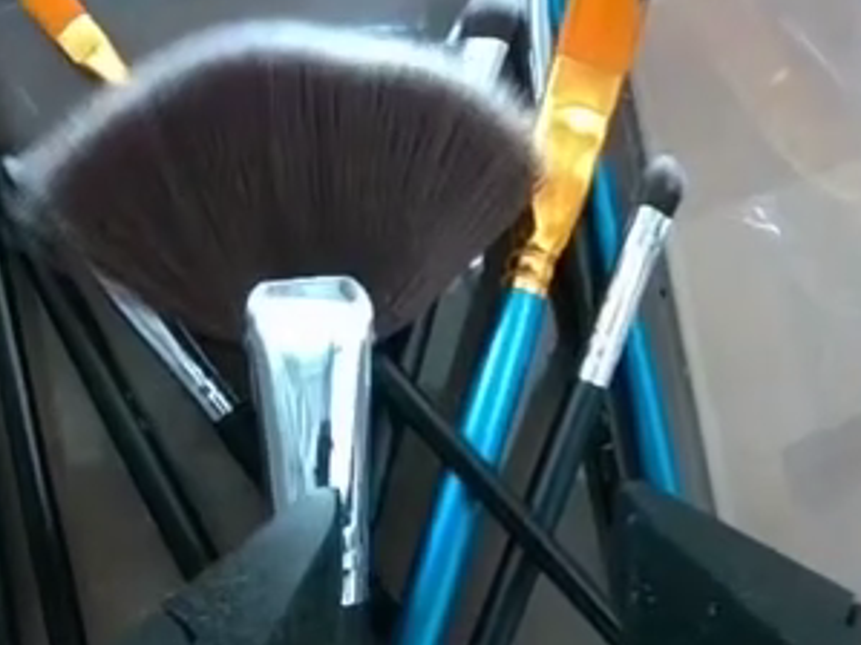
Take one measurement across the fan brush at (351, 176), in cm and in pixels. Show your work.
Physical size ≈ 7.2 cm
Opposite edges: (16, 190), (540, 169)
Apparent size = √((540 − 16)² + (190 − 169)²) = 524 px
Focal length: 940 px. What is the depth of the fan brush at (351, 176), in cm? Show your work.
Depth = focal length × physical size ÷ apparent size = 940 × 7.2 ÷ 524 = 12.9 cm
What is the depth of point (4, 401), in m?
0.136
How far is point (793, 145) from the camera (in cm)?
16.9
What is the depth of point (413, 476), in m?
0.144
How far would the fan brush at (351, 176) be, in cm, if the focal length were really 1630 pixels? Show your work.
Depth = focal length × physical size ÷ apparent size = 1630 × 7.2 ÷ 524 = 22.4 cm
